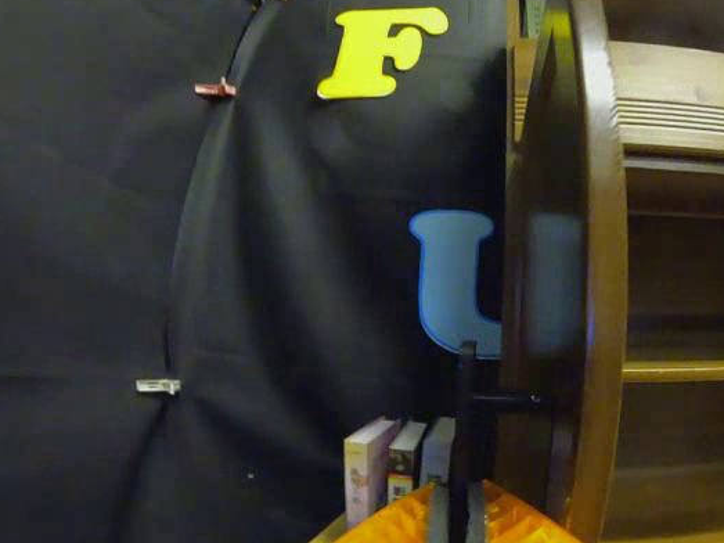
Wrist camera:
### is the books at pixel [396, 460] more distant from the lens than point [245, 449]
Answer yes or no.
no

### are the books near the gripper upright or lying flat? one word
Upright

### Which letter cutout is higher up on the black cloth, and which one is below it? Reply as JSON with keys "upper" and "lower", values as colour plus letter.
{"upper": "yellow F", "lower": "blue U"}

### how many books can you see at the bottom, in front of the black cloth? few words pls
three books

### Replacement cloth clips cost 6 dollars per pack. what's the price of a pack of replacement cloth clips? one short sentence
A pack of replacement cloth clips costs 6 dollars.

